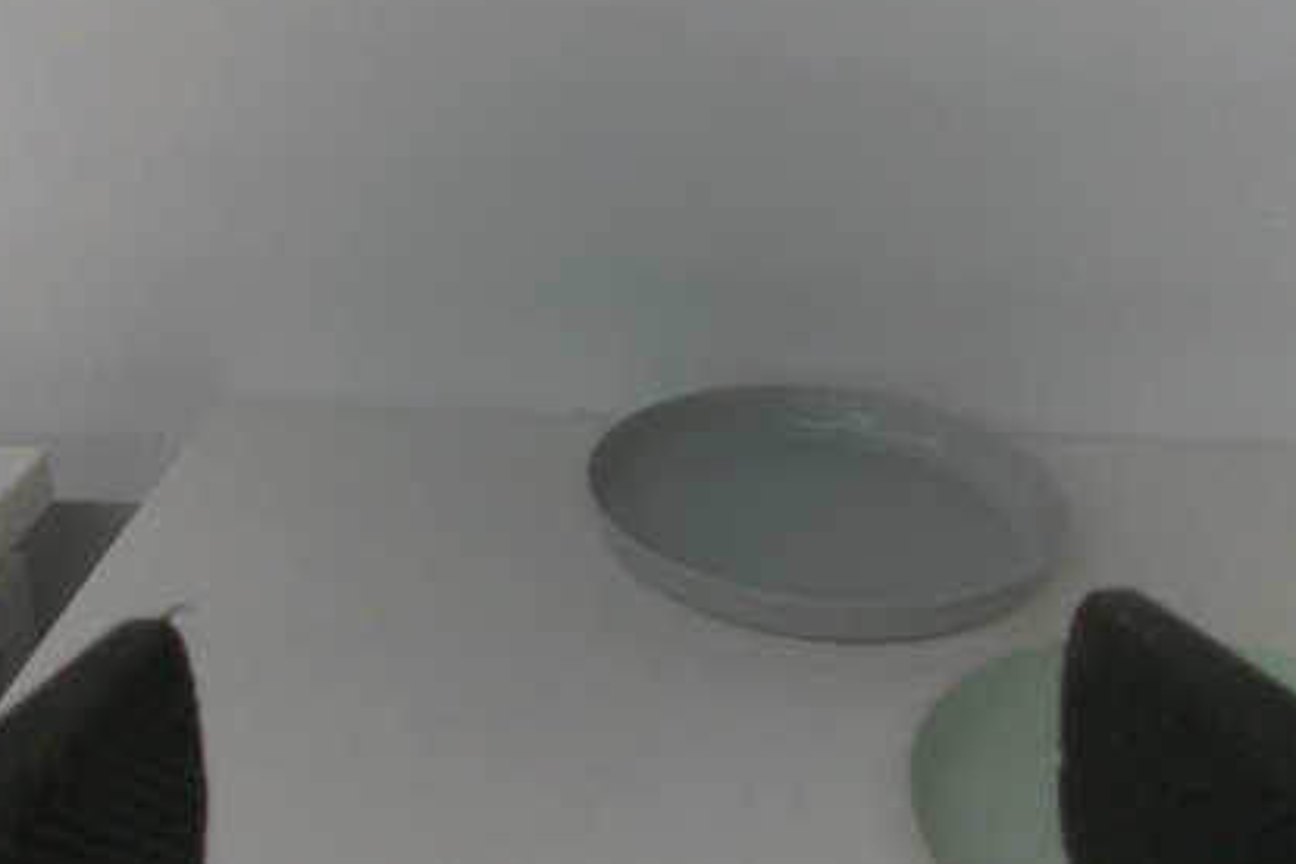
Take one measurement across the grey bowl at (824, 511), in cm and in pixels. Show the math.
Actual size ~ 18.5 cm
Edges: (593, 492), (1061, 535)
Size in pixels = sqrt((1061 - 593)**2 + (535 - 492)**2) = 470 px
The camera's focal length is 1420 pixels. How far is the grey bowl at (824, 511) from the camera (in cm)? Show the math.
Depth = focal length * actual size / size in pixels = 1420 * 18.5 / 470 = 55.9 cm
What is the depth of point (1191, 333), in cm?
63.7
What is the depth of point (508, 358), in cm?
66.0
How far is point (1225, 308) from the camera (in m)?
0.632
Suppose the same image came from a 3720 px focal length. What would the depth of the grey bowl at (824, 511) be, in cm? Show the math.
Depth = focal length * actual size / size in pixels = 3720 * 18.5 / 470 = 146.4 cm
